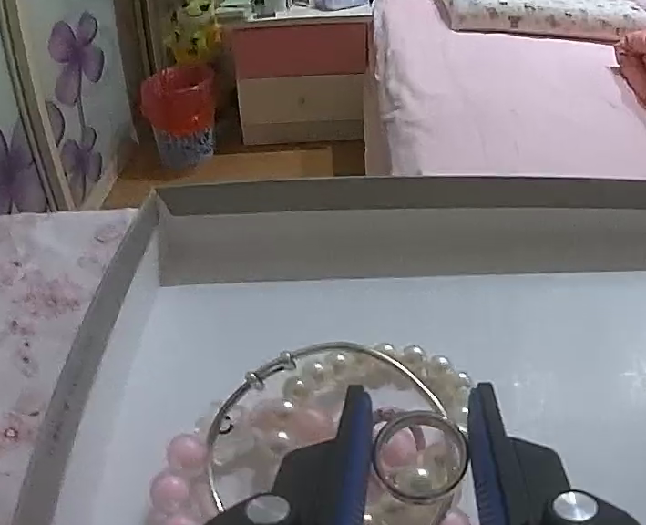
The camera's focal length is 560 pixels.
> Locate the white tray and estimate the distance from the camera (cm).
(478, 242), 23 centimetres
